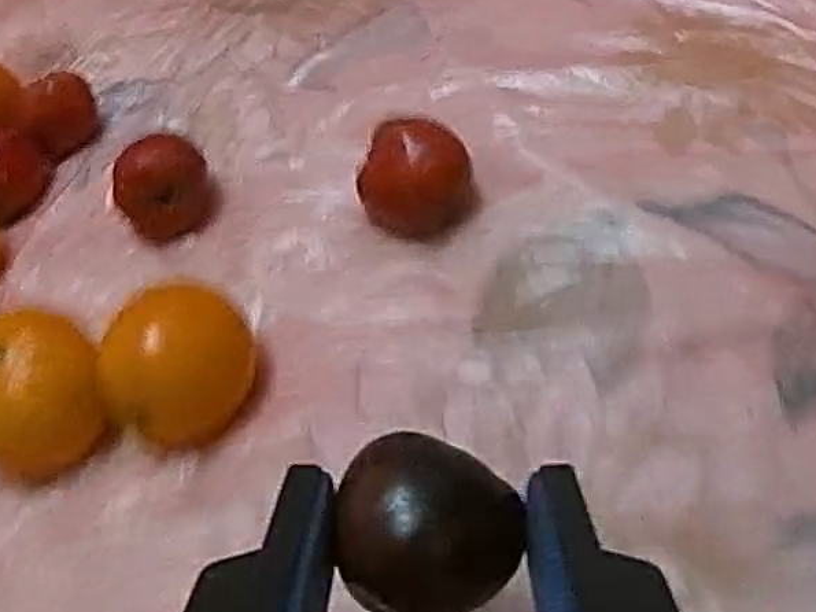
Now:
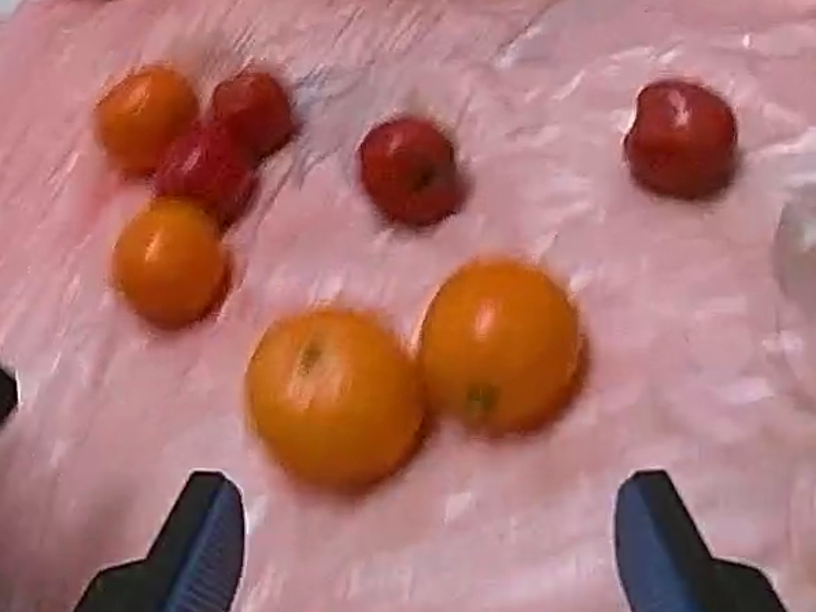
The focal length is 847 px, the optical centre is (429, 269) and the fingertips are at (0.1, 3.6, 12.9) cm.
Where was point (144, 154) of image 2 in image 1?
out of view
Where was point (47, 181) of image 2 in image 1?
out of view
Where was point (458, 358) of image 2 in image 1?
[123, 373]
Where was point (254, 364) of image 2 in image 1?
out of view
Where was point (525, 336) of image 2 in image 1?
[183, 360]
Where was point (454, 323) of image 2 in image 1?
[128, 338]
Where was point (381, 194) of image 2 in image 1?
[127, 207]
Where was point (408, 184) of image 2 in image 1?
[149, 200]
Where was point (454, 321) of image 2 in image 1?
[128, 337]
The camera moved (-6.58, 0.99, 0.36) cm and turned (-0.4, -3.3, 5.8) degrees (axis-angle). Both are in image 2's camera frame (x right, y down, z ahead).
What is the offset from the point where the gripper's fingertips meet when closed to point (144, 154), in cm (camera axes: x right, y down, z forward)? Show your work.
In image 1: out of view, so can't triangulate
Depth ≈ 30.7 cm
Right of the camera ≈ -10.8 cm
Down from the camera ≈ -4.4 cm
From the fingertips = (right, down, depth) - fingertips = (-10.8, -4.4, 30.7) - (0.1, 3.6, 12.9) = (-10.9, -8.0, 17.8) cm
Would closing now pinch that exact spot? no
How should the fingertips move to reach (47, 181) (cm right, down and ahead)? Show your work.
In image 1: out of view, so can't triangulate
Depth ≈ 32.0 cm
Right of the camera ≈ -15.6 cm
Down from the camera ≈ -3.6 cm
From the fingertips = (right, down, depth) - fingertips = (-15.6, -3.6, 32.0) - (0.1, 3.6, 12.9) = (-15.7, -7.2, 19.1) cm
Would closing now pinch that exact spot? no
